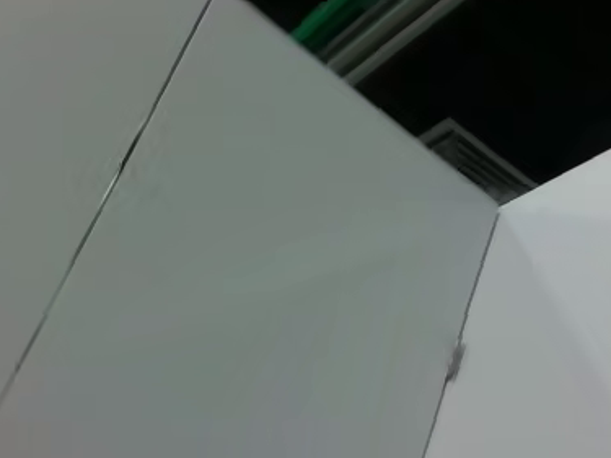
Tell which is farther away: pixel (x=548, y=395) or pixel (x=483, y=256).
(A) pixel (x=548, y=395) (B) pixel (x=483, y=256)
(B) pixel (x=483, y=256)
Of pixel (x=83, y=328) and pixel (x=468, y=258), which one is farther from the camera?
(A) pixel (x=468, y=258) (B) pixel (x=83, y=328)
(A) pixel (x=468, y=258)
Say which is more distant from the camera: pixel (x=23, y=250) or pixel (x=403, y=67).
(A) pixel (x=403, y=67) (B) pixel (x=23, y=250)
(A) pixel (x=403, y=67)
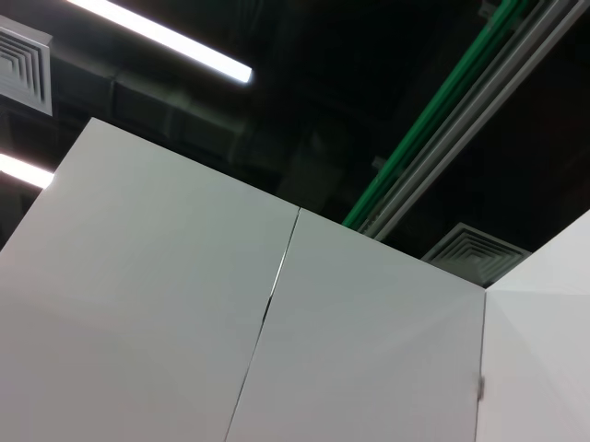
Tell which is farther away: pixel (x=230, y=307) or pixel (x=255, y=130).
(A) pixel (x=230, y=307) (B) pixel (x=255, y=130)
(B) pixel (x=255, y=130)
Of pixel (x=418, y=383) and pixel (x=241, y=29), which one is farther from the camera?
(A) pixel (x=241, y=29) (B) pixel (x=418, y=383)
(A) pixel (x=241, y=29)
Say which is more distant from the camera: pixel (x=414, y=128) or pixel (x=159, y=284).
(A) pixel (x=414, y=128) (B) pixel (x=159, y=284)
(A) pixel (x=414, y=128)
